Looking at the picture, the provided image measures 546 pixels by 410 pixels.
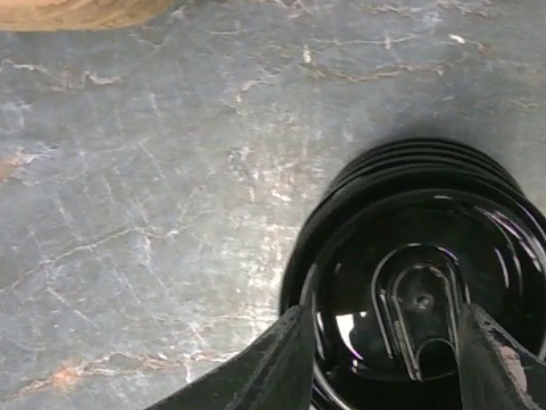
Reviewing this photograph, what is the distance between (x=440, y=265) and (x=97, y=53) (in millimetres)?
169

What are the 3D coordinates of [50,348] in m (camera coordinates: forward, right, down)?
(0.293, -0.103, 0.069)

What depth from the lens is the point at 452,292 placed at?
0.165 metres

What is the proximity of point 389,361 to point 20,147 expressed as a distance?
0.187 m

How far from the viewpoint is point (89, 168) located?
0.879 ft

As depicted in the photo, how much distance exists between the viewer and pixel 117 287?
10.90 inches

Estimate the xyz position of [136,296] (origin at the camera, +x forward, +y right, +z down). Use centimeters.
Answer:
(27.5, -6.0, 4.2)

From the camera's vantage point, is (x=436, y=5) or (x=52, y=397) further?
(x=52, y=397)

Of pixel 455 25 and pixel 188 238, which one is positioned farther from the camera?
pixel 188 238

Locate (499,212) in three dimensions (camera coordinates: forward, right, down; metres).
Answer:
(0.152, 0.063, 0.002)

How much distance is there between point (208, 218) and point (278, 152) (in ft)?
0.142

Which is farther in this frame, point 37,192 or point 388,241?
point 37,192

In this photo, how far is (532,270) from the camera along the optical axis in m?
0.155

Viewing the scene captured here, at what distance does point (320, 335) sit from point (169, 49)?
0.450ft

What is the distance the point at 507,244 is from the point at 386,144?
0.068 meters

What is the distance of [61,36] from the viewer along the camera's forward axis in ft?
0.847

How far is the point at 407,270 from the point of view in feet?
0.547

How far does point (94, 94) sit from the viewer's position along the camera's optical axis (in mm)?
260

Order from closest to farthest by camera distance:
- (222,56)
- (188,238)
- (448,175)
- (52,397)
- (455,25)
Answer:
1. (448,175)
2. (455,25)
3. (222,56)
4. (188,238)
5. (52,397)

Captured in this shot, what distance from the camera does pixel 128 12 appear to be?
0.624 ft

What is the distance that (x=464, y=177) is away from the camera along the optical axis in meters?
0.155

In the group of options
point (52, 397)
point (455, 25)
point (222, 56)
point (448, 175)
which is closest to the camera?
point (448, 175)

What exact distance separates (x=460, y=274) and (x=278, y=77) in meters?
0.116
